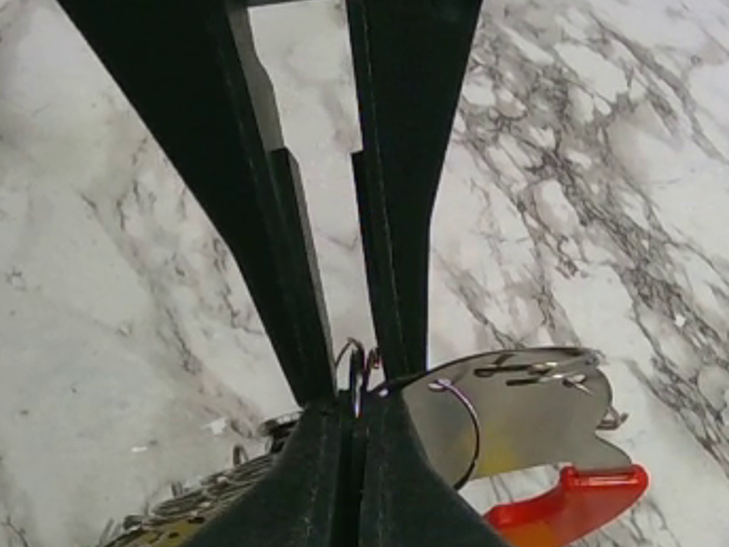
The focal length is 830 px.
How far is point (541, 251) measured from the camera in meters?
0.398

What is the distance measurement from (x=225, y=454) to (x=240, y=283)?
0.079 m

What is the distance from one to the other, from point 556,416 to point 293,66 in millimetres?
328

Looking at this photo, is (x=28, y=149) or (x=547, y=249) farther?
(x=547, y=249)

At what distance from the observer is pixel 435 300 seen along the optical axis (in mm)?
360

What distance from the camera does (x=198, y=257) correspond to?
34.5cm

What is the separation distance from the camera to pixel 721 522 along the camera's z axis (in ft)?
1.038

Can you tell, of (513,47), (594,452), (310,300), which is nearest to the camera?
(310,300)

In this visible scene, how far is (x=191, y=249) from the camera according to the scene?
34.7cm

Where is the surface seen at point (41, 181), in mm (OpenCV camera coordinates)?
(-135, -38, 353)

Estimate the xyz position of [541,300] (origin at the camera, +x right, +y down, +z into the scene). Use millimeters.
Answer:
(80, 12, 375)

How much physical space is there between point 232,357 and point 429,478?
0.224 meters

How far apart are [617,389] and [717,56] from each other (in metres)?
0.337

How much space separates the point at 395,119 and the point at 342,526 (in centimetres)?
5.8

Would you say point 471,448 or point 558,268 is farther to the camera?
point 558,268

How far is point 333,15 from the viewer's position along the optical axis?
49.2 centimetres

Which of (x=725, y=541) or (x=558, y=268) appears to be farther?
(x=558, y=268)

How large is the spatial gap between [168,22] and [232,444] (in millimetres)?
208

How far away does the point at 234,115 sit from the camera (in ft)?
0.380

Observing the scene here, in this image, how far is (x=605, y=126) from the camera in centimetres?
48.4

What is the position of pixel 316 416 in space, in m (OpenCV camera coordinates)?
(-0.007, 0.022, 0.129)

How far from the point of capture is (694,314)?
393 millimetres

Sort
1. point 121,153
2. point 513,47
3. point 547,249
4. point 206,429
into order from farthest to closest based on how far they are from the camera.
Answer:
point 513,47, point 547,249, point 121,153, point 206,429
